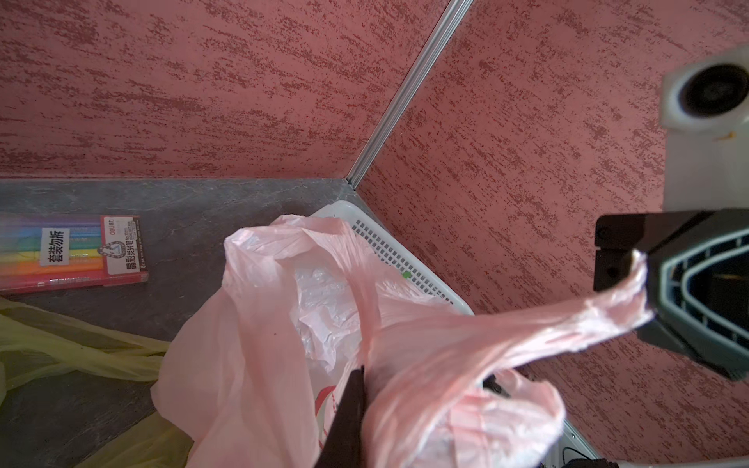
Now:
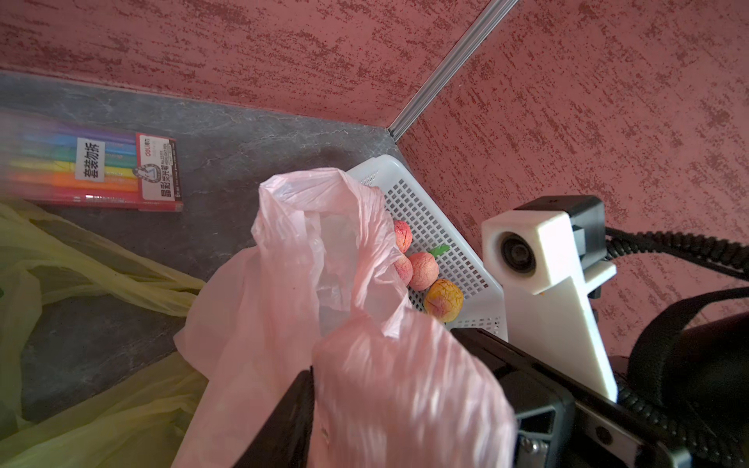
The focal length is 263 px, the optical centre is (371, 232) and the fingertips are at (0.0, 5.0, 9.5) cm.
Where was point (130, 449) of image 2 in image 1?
out of view
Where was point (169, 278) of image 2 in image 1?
[137, 345]
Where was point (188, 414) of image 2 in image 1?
out of view
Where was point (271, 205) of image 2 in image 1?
[239, 256]
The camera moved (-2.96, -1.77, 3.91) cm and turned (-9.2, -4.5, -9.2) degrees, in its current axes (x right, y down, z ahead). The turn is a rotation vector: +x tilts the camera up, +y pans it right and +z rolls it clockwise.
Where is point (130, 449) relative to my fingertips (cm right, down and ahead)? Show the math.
Match in image 1: out of view, so can't triangulate
Depth by eye: about 19.4 cm
Right of the camera: about -17.8 cm
Down from the camera: about 15.0 cm
Offset = (right, down, depth) - fingertips = (-17.8, 15.0, 19.4) - (0.0, 5.0, 9.5) = (-17.8, 10.0, 9.9) cm
Would the fingertips close on that exact spot? no
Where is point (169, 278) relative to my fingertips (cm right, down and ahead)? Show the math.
Match in image 1: (137, 345)
Lens distortion: small, but non-square pixels can throw off triangulation
Depth by eye: about 26.1 cm
Right of the camera: about -20.1 cm
Down from the camera: about 4.3 cm
Offset = (right, down, depth) - fingertips = (-20.1, 4.3, 26.1) - (0.0, 5.0, 9.5) = (-20.1, -0.7, 16.6) cm
Would the fingertips close on that exact spot? no
